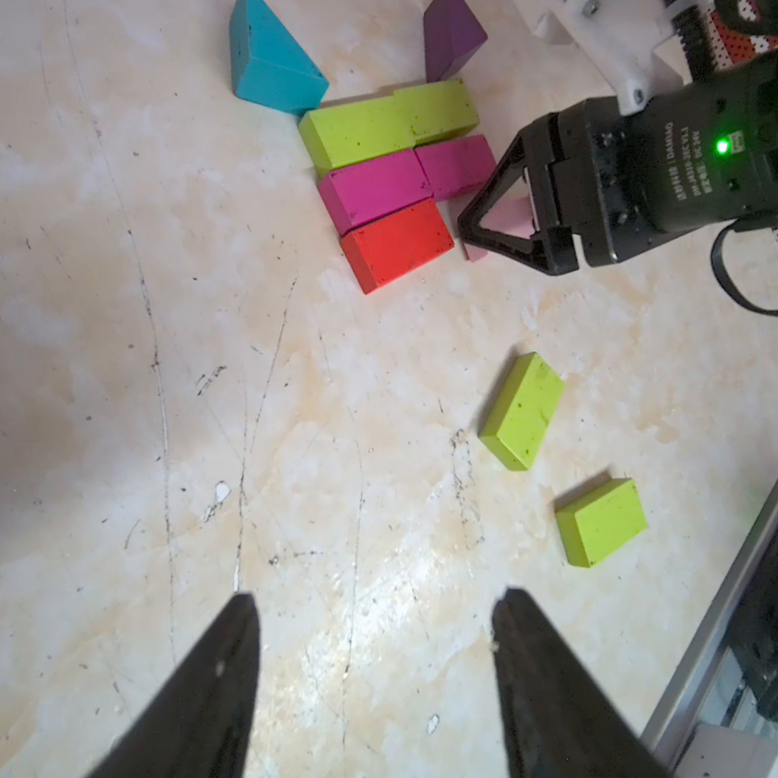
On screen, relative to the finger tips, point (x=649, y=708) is lower.
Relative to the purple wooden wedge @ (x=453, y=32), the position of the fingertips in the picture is lower.
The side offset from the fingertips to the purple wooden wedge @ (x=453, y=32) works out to 4.7 cm to the right.
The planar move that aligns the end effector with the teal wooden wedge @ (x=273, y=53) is 4.8 cm to the left and 9.4 cm up.
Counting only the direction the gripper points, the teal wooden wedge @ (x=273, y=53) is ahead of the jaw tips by 20.0 cm.
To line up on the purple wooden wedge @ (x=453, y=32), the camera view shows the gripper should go up.
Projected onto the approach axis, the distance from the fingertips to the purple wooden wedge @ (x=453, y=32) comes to 28.8 cm.
